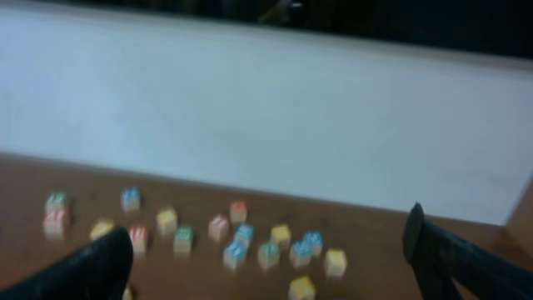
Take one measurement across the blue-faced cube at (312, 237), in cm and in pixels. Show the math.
Physical size ~ 4.3 cm
Edge pixels: (308, 231), (321, 250)
Size in pixels = sqrt((321 - 308)**2 + (250 - 231)**2) = 23 px
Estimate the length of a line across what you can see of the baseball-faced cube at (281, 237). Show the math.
Physical size ~ 4.6 cm
Edge pixels: (281, 225), (281, 249)
Size in pixels = 249 - 225 = 24 px
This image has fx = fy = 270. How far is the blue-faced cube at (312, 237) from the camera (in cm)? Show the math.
Distance = focal length * physical size / size in pixels = 270 * 4.3 / 23 = 50.5 cm
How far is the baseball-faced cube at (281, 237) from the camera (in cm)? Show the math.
Distance = focal length * physical size / size in pixels = 270 * 4.6 / 24 = 51.8 cm
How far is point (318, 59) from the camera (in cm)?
54.0
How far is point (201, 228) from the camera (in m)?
0.560
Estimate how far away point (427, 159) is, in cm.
61.2
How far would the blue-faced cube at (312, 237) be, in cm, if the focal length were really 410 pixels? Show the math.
Distance = focal length * physical size / size in pixels = 410 * 4.3 / 23 = 76.7 cm
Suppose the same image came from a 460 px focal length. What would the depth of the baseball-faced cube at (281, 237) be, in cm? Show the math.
Distance = focal length * physical size / size in pixels = 460 * 4.6 / 24 = 88.2 cm
